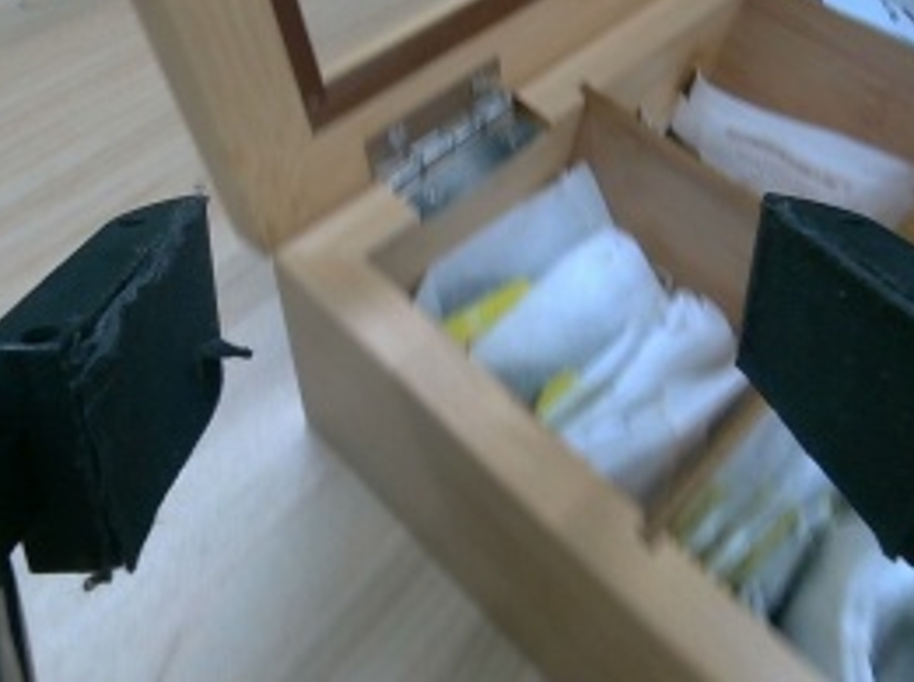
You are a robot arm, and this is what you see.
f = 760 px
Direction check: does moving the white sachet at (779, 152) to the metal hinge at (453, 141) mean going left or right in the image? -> Left.
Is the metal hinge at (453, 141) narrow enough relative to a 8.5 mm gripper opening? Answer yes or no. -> No.
